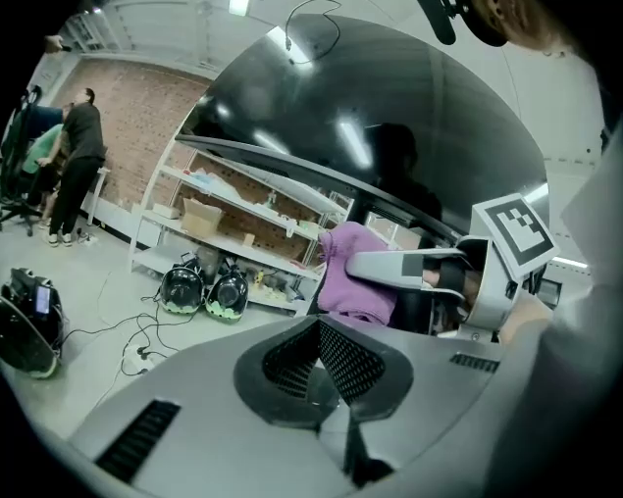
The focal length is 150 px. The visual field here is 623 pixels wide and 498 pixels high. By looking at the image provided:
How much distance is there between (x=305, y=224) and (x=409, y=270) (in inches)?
70.21

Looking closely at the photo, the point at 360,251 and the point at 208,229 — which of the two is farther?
the point at 208,229

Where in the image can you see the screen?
[371,115]

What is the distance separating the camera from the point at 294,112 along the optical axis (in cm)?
20.6

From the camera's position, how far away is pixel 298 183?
139.8 centimetres

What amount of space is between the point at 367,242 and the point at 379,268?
0.041m

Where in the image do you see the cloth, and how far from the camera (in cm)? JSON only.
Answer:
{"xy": [353, 283], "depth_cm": 14.5}

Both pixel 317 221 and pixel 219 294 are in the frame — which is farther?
pixel 317 221

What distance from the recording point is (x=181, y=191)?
1412 millimetres

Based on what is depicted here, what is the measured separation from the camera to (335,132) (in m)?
0.204

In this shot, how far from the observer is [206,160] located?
4.797 feet

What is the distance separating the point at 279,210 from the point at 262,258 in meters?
0.879

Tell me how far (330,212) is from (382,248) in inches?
77.22

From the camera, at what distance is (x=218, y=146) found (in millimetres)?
222

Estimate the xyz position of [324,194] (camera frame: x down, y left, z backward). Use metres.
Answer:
(-0.863, -0.201, -2.249)

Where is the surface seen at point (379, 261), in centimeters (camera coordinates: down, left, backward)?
(1.2, -6.3, -13.1)

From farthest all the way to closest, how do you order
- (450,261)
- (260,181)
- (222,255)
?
1. (260,181)
2. (222,255)
3. (450,261)

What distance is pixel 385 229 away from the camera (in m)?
2.303

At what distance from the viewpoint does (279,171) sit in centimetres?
26.2
